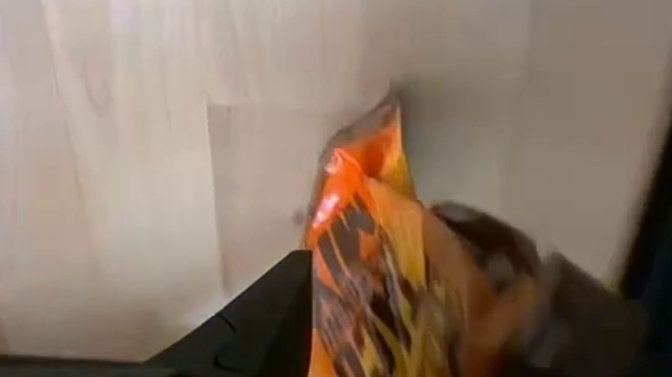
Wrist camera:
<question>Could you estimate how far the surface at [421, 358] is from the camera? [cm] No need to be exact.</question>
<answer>9</answer>
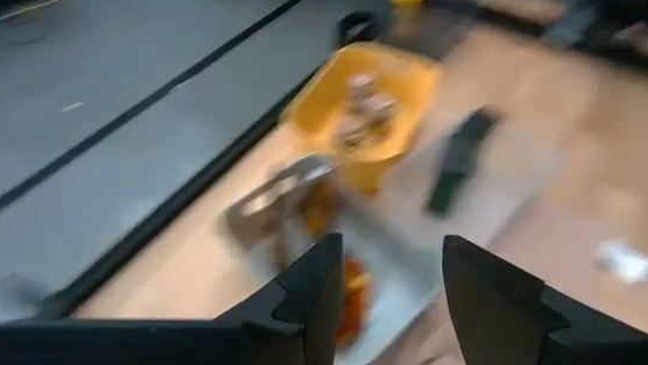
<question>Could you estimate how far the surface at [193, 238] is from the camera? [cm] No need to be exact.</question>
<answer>45</answer>
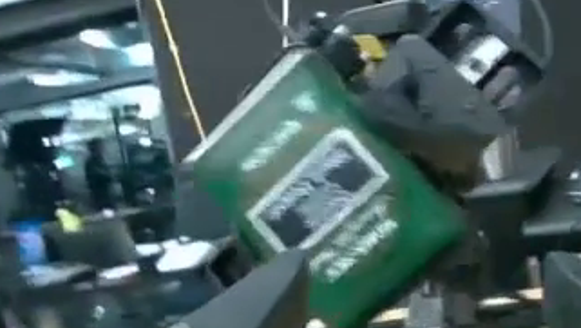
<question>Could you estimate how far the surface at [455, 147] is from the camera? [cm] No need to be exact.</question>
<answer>23</answer>
